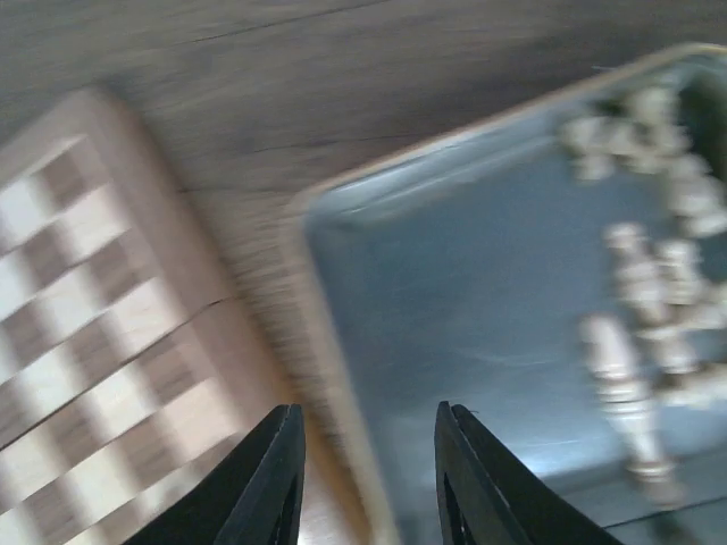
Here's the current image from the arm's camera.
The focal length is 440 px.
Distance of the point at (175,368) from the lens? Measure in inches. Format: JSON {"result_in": 8.6}
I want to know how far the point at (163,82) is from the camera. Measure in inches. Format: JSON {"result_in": 10.2}
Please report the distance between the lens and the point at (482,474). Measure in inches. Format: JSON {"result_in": 2.5}
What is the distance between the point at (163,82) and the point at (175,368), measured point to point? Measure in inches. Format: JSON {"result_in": 6.6}
